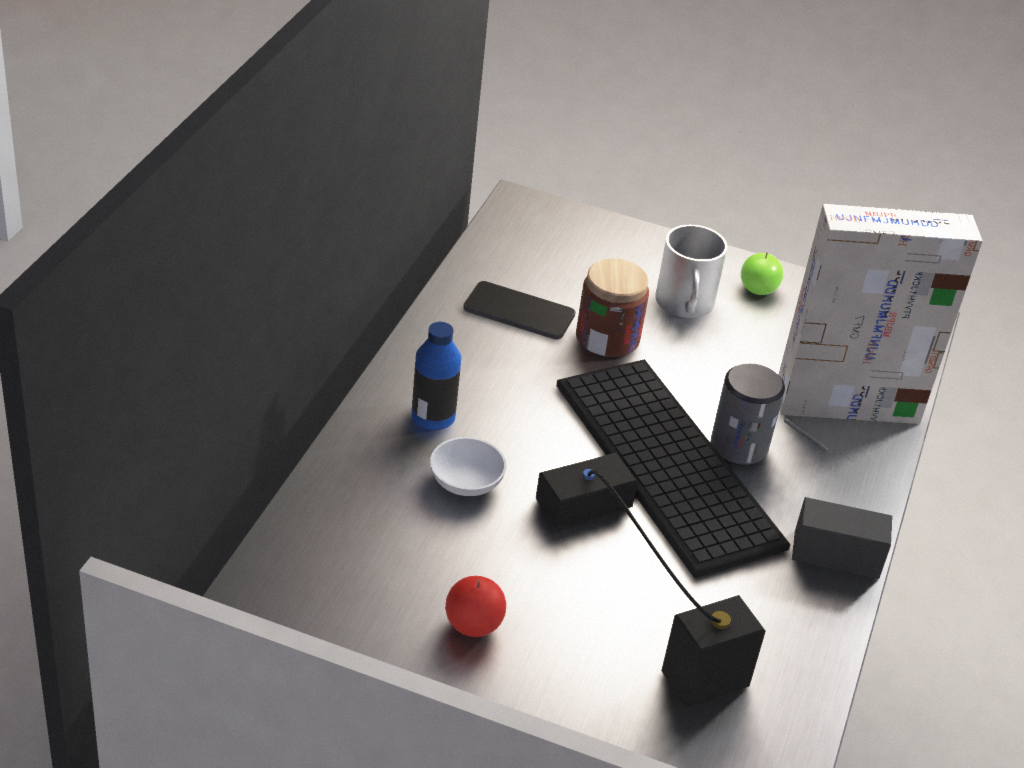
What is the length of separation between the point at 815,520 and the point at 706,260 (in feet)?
1.489

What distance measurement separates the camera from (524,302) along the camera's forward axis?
89.56 inches

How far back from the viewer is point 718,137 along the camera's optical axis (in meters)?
3.876

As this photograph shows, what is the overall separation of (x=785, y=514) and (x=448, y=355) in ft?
1.475

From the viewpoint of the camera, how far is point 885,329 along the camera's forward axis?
2.069 meters

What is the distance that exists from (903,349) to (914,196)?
5.797ft

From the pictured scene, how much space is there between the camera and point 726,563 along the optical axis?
193.0 cm

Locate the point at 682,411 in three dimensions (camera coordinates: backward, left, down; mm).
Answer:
(-2125, -216, 35)

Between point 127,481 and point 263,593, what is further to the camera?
point 263,593

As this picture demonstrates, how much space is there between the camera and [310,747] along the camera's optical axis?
1.574 m

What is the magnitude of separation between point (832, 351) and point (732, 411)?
16.4 cm

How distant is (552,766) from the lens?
4.793 feet

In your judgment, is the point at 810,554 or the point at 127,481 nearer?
the point at 127,481

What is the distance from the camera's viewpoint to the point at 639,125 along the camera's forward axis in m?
3.883

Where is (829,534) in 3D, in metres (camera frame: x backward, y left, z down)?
(-1.922, -0.365, 0.173)

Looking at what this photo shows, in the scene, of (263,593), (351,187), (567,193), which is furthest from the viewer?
(567,193)

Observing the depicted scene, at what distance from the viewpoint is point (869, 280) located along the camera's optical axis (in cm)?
201.9
